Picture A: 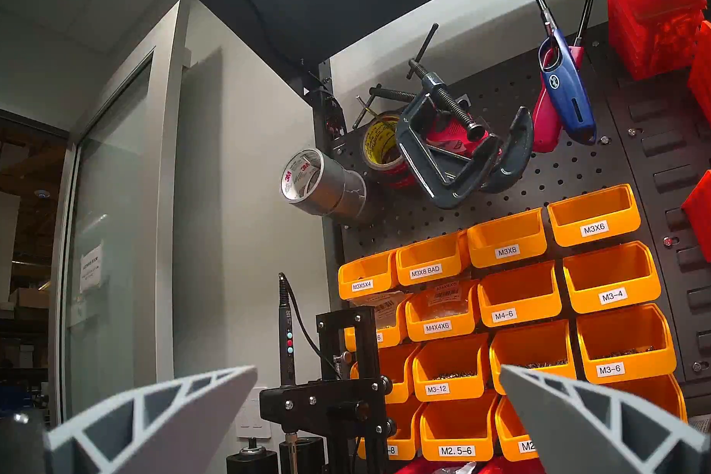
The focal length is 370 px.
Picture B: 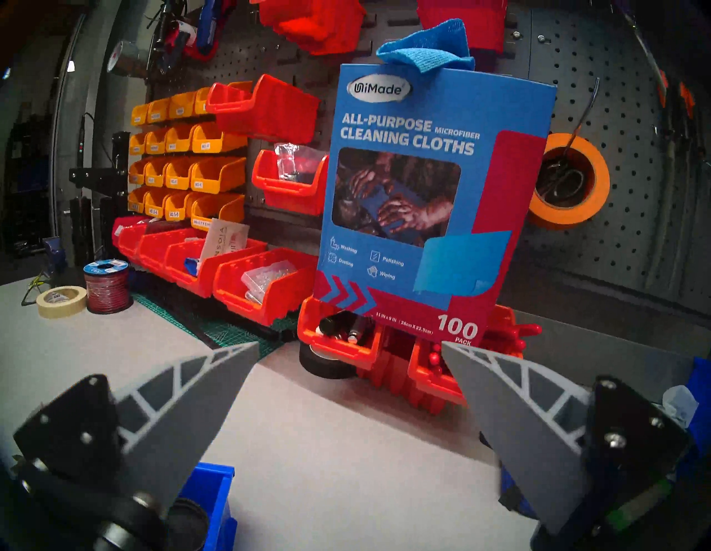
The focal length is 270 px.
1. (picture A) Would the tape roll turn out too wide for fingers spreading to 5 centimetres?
Yes.
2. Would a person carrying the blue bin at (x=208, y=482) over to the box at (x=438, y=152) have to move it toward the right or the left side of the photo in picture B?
Right.
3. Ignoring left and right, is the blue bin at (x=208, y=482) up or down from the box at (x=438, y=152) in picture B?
Down.
